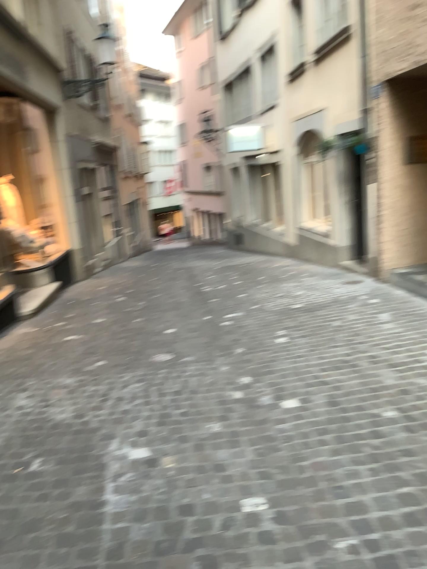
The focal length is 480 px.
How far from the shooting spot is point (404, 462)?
244cm

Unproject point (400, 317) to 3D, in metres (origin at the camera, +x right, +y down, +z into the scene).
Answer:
(1.87, 0.35, 4.78)

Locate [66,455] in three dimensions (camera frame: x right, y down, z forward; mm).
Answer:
(-836, 980, 2697)

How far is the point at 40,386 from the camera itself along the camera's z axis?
3.74 m

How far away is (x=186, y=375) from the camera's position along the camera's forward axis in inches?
151

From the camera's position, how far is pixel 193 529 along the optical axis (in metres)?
2.06

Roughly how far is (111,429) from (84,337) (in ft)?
7.04

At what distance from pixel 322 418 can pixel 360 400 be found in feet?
1.16

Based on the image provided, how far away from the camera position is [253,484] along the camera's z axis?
7.70ft

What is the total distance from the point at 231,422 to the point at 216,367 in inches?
40.0

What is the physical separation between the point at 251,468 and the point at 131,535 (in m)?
0.71

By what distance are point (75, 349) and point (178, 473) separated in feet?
8.13

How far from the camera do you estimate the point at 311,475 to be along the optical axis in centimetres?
239

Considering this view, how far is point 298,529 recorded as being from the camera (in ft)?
6.70

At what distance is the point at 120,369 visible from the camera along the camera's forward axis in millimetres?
4043

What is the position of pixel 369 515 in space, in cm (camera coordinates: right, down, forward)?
(68, 102, 209)

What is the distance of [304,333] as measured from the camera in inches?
182
